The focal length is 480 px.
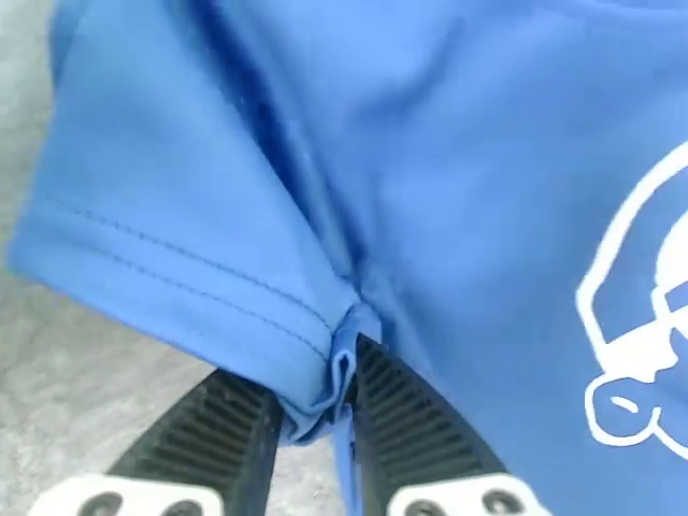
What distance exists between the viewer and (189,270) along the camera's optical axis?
0.341 feet

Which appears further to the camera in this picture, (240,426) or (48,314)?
(48,314)

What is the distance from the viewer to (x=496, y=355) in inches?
6.25

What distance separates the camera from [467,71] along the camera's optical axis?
0.130m

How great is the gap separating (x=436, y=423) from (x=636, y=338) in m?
0.097

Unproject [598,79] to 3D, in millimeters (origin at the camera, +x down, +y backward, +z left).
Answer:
(-49, -133, -67)

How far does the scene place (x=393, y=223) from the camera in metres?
0.143

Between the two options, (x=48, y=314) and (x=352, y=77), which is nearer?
(x=352, y=77)

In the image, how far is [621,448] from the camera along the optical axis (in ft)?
0.557

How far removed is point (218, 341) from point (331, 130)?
6.5 centimetres

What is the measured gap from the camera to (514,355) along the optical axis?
0.159m

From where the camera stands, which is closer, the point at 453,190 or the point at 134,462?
the point at 134,462

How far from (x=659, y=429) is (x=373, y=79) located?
15.1cm

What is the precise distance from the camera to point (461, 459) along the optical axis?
86mm

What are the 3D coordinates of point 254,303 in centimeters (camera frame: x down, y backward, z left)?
(1.0, -10.7, 2.2)

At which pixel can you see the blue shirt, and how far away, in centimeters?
(430, 161), 13.8 centimeters

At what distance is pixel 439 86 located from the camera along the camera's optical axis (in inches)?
5.16

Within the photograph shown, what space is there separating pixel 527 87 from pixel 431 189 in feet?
0.122
